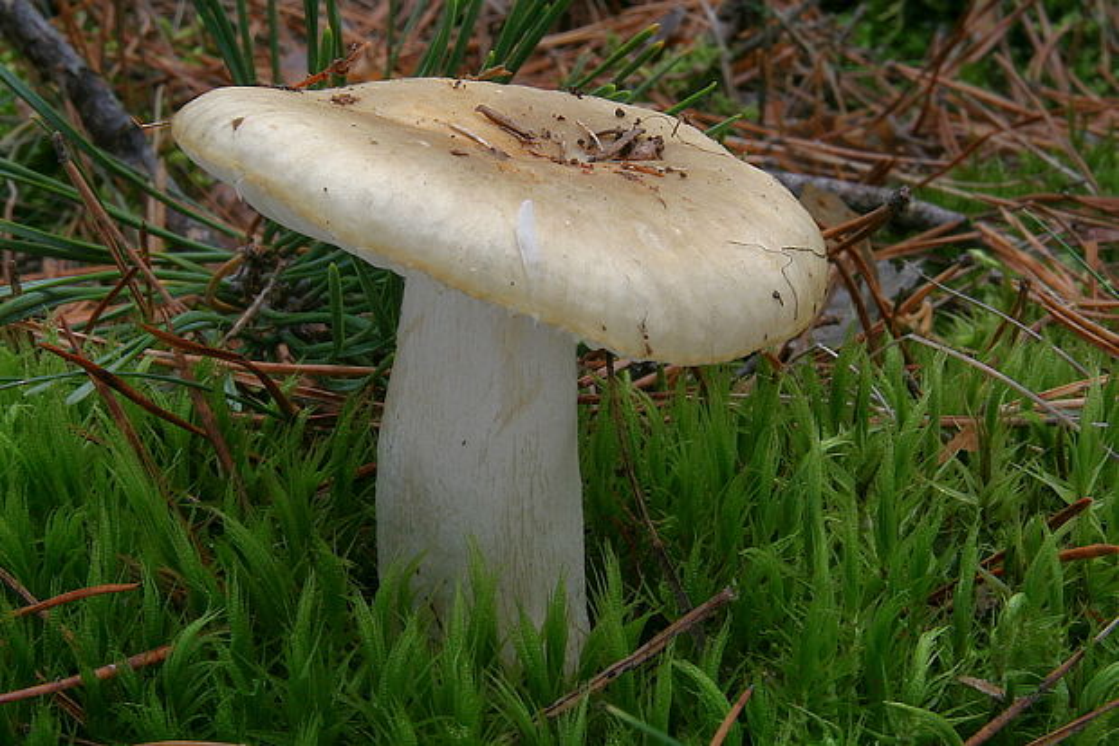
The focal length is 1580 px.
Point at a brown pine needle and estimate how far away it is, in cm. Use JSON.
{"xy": [641, 652], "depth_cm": 21.0}
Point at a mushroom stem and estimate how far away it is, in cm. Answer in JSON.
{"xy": [482, 457], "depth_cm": 22.0}
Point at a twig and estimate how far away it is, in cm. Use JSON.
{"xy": [639, 499], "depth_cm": 22.8}
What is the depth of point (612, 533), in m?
0.242
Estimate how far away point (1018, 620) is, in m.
0.216
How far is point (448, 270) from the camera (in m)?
0.180
